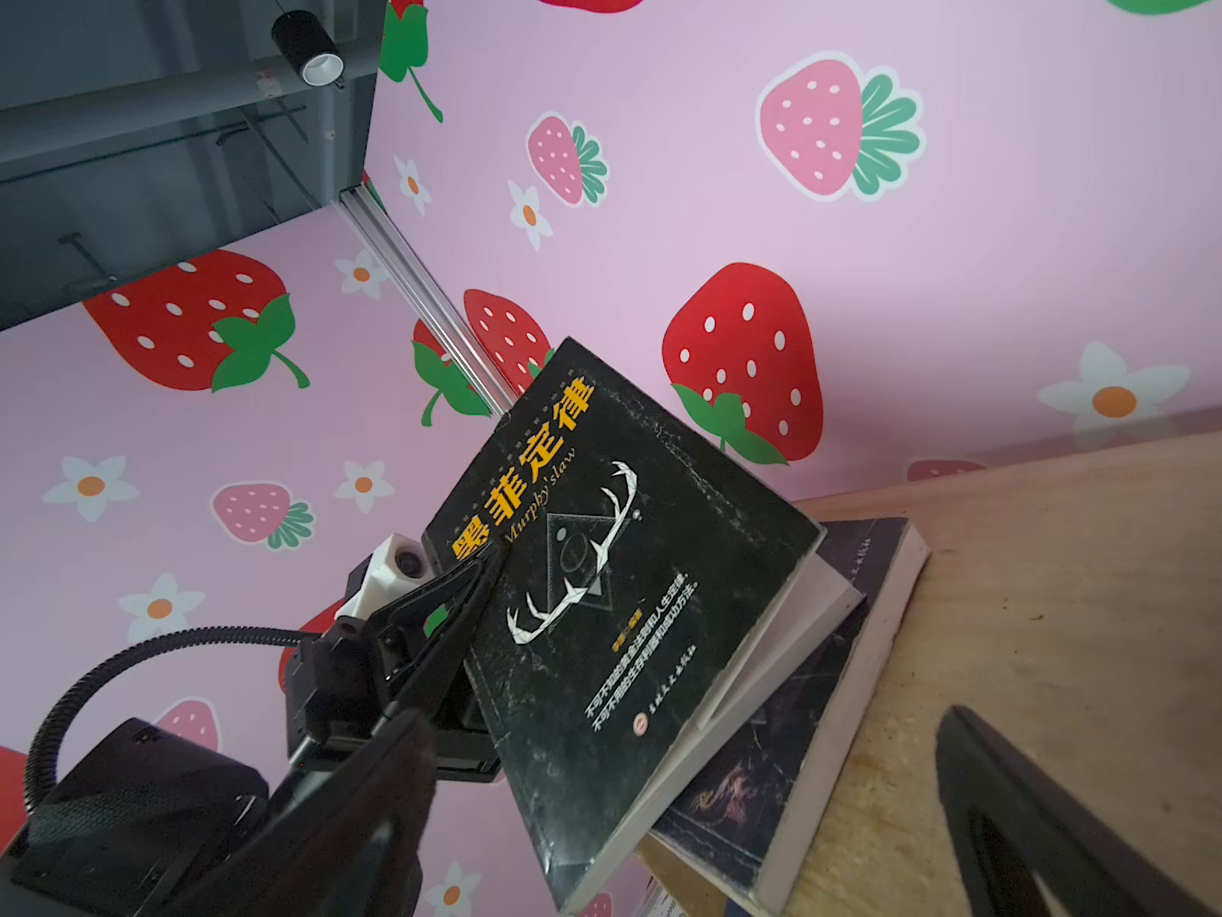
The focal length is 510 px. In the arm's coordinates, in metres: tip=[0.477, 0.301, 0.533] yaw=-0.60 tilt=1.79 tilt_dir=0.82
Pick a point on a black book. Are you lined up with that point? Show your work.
Black book: pixel (666, 597)
Going straight down, the gripper lands: below the image
Gap right in the image ~ -0.013 m
Gap up in the image ~ 0.083 m
Image right, in the arm's axes = (cos(yaw), sin(yaw)) = (cos(-0.60), sin(-0.60)) = (0.825, -0.565)
Image up, in the arm's axes = (-sin(yaw), cos(yaw)) = (0.565, 0.825)
Move = gap right * image right + gap up * image up = -0.013 * (0.825, -0.565) + 0.083 * (0.565, 0.825) = (0.036, 0.076) m
New position = tip + move = (0.477, 0.301) + (0.036, 0.076) = (0.513, 0.377) m
Distance to move = sqrt(0.036**2 + 0.076**2) = 0.084 m
Lined up (within 0.02 m)? 0.084 >= 0.02, so no
